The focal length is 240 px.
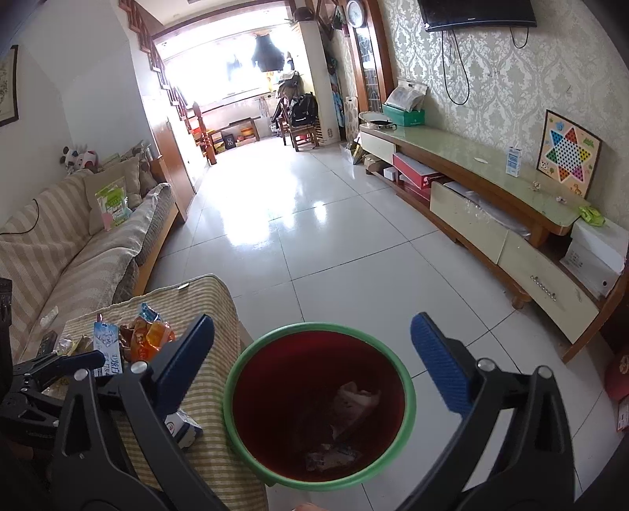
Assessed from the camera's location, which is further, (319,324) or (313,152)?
(313,152)

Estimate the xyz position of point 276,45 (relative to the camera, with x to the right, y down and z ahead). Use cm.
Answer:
(-57.3, -312.5, 276.1)

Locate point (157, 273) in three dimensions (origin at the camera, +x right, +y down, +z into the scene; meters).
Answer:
(-0.987, 0.173, 1.306)

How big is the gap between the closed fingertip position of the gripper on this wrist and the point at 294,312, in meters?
0.826

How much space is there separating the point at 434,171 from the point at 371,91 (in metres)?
1.286

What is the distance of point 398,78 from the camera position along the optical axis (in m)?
1.480

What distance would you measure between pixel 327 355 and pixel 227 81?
4401 millimetres

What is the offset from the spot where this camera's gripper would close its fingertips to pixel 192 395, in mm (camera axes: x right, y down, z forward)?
(-165, 165, 123)

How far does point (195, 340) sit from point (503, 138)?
1403 millimetres

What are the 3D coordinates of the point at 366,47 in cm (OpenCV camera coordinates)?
(46.0, -171.1, 152.1)

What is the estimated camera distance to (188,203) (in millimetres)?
2053

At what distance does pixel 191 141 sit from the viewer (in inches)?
101.64

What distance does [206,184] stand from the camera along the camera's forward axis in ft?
8.331

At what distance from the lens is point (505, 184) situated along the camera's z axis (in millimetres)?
638

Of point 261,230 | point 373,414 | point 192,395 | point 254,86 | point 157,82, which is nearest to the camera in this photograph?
point 192,395

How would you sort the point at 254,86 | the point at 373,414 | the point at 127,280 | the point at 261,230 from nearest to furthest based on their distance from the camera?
the point at 373,414 → the point at 127,280 → the point at 261,230 → the point at 254,86

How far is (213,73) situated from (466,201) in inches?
163.81

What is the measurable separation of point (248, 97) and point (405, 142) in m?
3.602

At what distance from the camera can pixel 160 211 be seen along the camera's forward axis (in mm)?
1327

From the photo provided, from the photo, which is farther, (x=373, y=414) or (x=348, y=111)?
(x=348, y=111)

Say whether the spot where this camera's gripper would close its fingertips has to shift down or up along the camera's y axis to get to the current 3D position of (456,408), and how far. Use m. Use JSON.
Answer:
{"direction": "down", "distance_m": 0.020}

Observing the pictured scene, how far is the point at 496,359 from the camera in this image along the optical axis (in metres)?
0.561

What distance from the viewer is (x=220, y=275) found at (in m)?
1.189

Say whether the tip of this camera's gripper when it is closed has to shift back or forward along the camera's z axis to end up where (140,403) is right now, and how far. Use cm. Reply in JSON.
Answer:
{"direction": "back", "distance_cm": 8.5}

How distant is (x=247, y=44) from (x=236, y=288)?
158.57 inches

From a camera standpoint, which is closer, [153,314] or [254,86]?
[153,314]

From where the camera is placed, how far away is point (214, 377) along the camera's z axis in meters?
0.285
